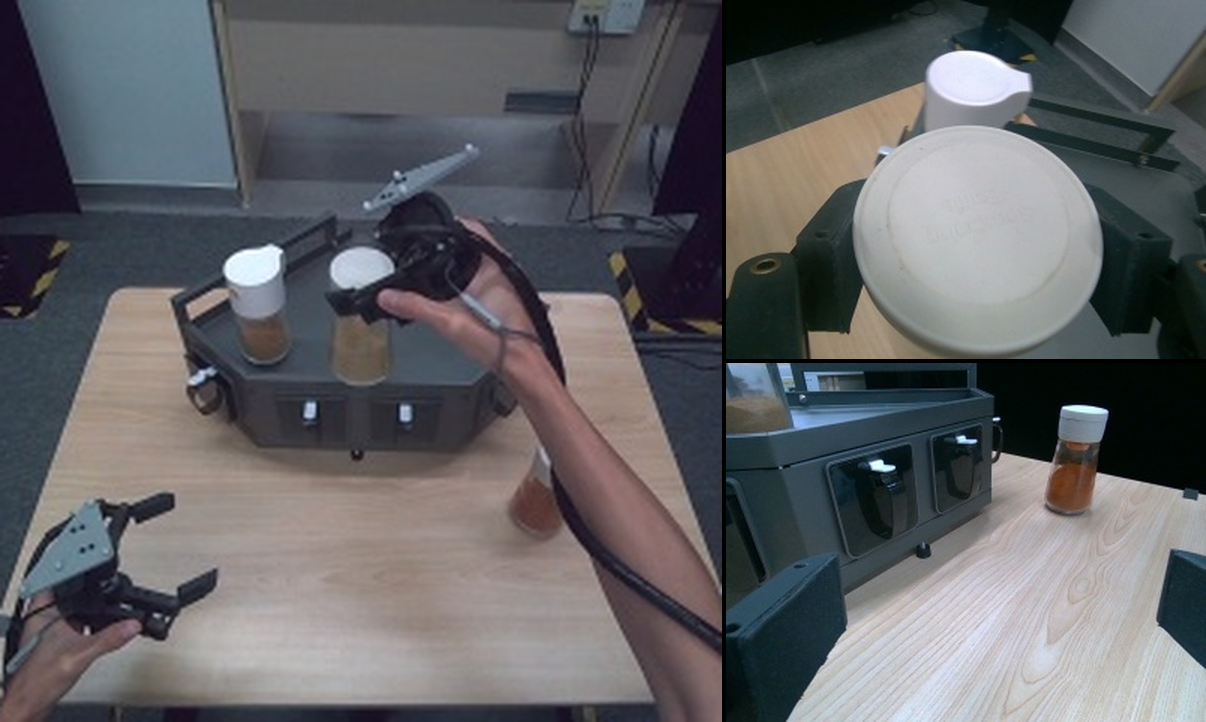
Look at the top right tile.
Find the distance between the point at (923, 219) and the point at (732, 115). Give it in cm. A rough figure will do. Roughly 160 centimetres
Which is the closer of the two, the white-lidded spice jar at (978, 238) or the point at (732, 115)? The white-lidded spice jar at (978, 238)
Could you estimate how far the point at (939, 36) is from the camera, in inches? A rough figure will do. Roughly 71 inches
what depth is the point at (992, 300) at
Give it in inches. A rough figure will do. Roughly 3 inches
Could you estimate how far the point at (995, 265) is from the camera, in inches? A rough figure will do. Roughly 3 inches
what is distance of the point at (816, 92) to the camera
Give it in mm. Roughly 1438 millimetres
